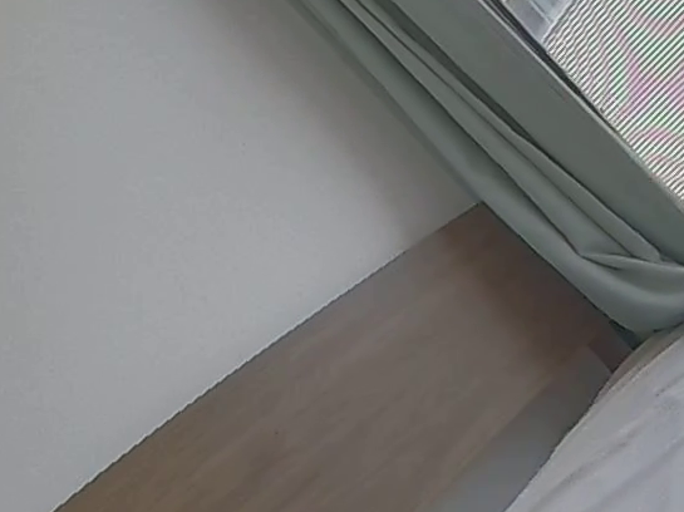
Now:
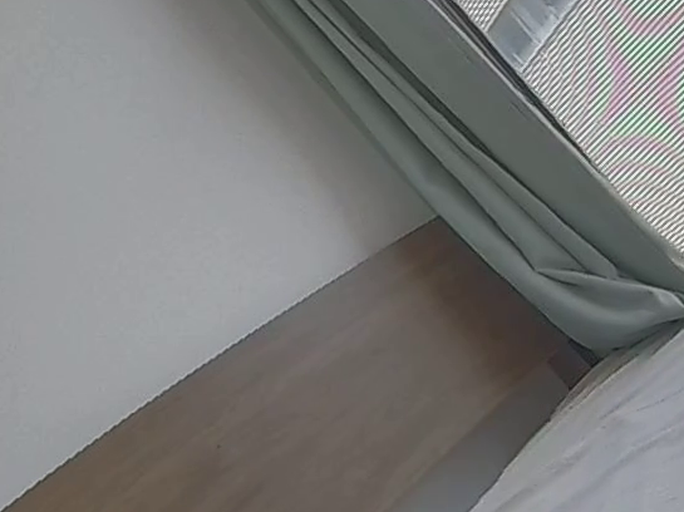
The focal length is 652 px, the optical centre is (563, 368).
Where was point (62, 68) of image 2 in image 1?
[102, 64]
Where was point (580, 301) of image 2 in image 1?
[624, 285]
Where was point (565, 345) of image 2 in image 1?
[608, 328]
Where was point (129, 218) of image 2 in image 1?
[178, 211]
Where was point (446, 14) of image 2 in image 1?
[482, 1]
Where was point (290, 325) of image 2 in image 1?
[341, 313]
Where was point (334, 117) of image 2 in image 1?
[374, 106]
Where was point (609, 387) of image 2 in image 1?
[655, 368]
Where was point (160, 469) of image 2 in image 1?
[220, 457]
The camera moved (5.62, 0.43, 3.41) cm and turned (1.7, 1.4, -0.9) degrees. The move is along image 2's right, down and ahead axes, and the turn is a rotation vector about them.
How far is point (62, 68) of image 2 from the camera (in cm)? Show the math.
In image 1: (102, 64)
Lens distortion: too large to triangulate
Estimated depth ≈ 105.0 cm
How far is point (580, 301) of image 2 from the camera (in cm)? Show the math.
In image 1: (624, 285)
Lens distortion: small
With the camera's turn undone = (624, 285) rotated by (-1.7, -1.4, 0.9) degrees = (609, 306)
Shift in x = 609 − 580 = 29 px
Pixels from centre = 609 − 563 = 46 px
Depth = (focal length × move right − pixels from centre × move ahead) / shift = (652 × 5.62 − 46 × 3.41) / 29 = (3664.24 − 156.86) / 29 = 3507.38 / 29 = 120.9 cm
